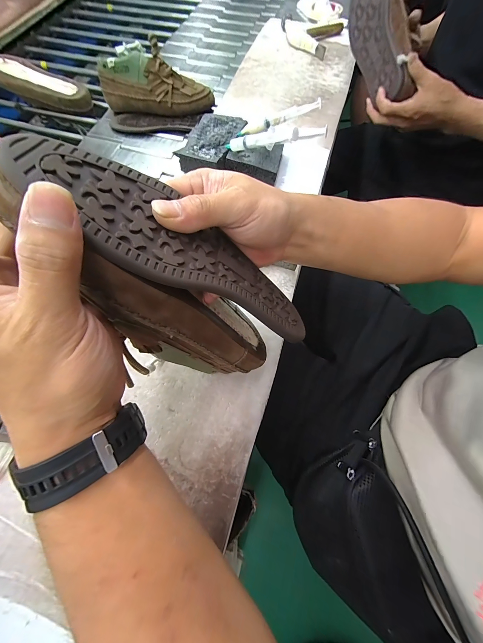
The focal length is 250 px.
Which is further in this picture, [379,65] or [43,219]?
[379,65]

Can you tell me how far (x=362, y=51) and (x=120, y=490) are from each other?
2.617 feet

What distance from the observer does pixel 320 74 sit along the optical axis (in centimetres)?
56.2

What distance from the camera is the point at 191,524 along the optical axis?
0.17 meters

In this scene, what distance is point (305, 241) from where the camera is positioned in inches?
9.39

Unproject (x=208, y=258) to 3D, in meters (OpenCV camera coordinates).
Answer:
(-0.025, -0.046, 0.182)

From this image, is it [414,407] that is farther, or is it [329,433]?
[329,433]

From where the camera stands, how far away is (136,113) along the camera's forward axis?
58.4 cm

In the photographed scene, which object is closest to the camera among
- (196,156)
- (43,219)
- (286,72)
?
(43,219)

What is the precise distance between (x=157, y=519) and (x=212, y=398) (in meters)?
0.16

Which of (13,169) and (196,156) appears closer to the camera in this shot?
(13,169)

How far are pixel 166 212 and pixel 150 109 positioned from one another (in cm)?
61.0

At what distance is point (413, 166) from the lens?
2.105ft

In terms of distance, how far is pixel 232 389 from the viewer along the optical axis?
11.86 inches

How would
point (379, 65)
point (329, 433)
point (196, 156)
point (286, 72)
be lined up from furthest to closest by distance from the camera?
point (286, 72) > point (379, 65) > point (196, 156) > point (329, 433)

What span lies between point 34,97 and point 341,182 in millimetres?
804

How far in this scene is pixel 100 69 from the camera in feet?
1.78

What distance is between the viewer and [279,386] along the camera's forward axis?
0.44 m

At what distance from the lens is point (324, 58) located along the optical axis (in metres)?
0.59

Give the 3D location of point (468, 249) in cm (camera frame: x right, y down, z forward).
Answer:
(25.3, -8.0, 27.5)

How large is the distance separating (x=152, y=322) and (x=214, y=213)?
0.09m

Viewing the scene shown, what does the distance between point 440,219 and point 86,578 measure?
40.1 cm

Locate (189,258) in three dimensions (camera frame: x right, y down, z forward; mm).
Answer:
(-36, -44, 171)
